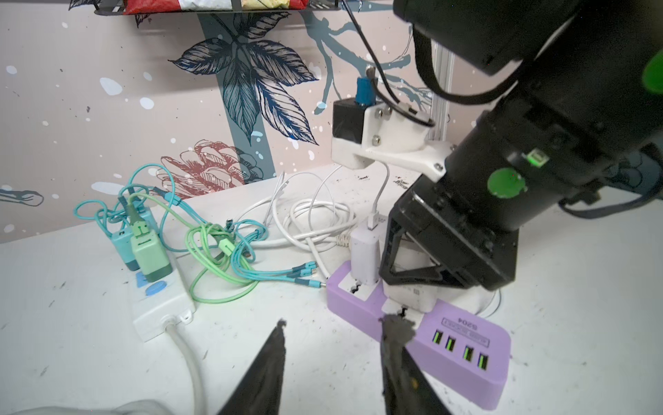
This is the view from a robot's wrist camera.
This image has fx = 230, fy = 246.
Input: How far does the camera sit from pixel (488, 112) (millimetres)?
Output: 129 mm
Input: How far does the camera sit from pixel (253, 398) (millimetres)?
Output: 61 mm
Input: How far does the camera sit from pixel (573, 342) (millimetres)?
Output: 202 mm
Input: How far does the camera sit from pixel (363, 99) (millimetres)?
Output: 166 mm
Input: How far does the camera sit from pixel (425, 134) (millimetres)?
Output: 154 mm
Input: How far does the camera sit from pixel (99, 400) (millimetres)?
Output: 199 mm
